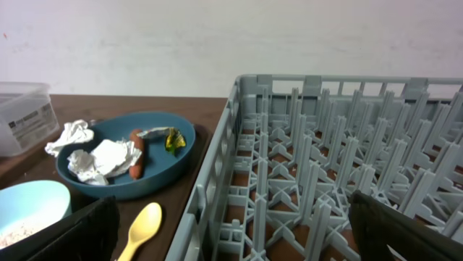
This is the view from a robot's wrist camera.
(1) How far forward is the pale blue bowl at 37,199, measured from the fingertips along where the gripper points? Answer in cm. A rough figure will do.
Solution: 15
(2) Does the pale blue bowl at 37,199 sit on the left-hand side of the gripper in this picture?
Solution: Yes
